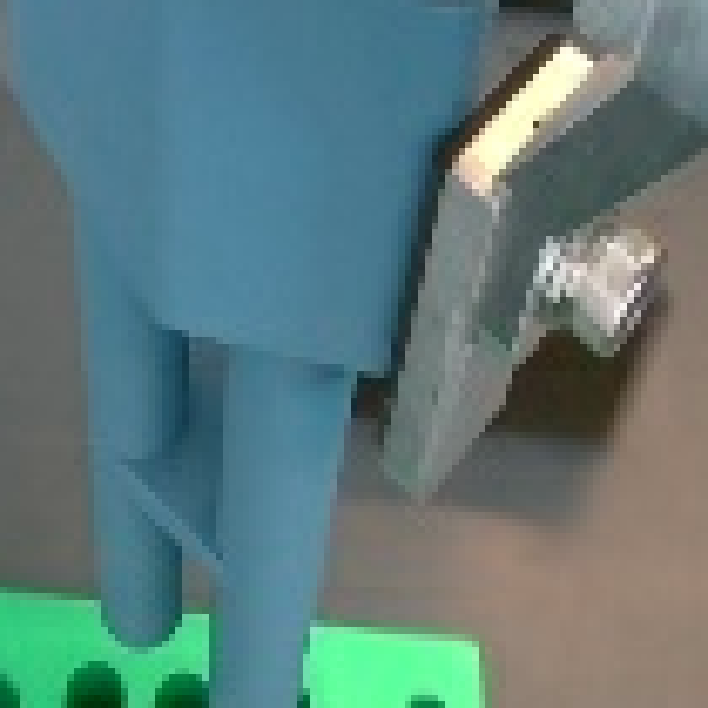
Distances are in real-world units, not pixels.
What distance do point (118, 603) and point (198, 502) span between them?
0.128 ft

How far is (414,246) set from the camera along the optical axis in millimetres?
137

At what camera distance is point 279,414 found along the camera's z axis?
6.43 inches

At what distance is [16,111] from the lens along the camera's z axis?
1.853ft

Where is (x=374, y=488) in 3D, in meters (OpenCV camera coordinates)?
(0.008, 0.045, 0.476)

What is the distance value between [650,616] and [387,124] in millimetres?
371

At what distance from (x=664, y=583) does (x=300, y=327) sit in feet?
1.19

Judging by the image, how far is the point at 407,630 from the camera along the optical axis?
1.464 ft

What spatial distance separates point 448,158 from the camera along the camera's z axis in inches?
4.83

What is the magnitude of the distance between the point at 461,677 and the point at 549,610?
0.284 ft

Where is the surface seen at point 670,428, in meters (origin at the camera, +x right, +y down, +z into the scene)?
(0.141, 0.026, 0.511)

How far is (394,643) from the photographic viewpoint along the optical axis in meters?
0.39

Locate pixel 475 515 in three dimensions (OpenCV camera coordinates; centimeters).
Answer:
(5.1, 5.4, 47.6)

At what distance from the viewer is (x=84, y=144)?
0.15m

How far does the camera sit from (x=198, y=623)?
1.245 feet

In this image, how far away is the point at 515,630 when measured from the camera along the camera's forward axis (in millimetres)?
453

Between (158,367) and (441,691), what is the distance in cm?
22.7
